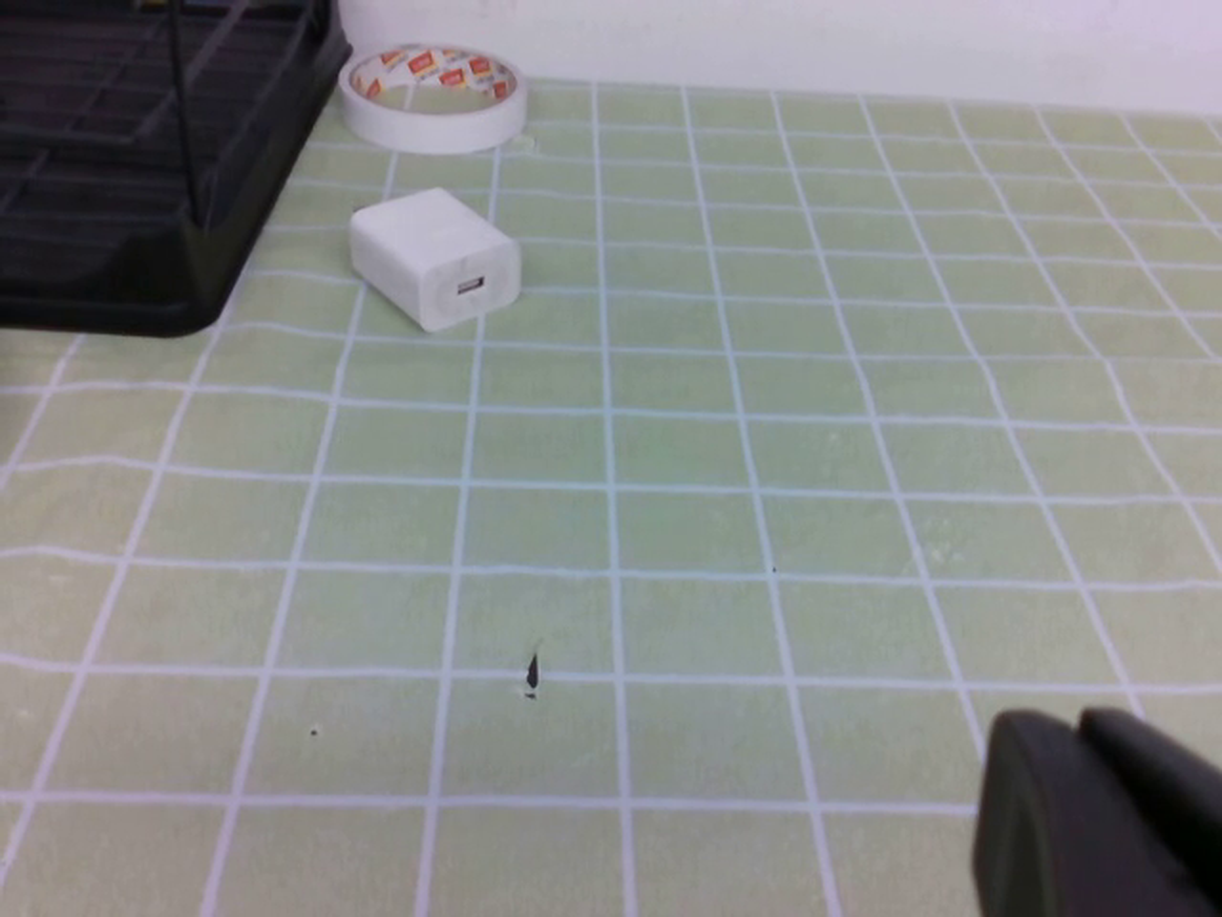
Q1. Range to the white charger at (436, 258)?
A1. 17.4in

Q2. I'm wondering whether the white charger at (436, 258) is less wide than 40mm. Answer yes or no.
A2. No

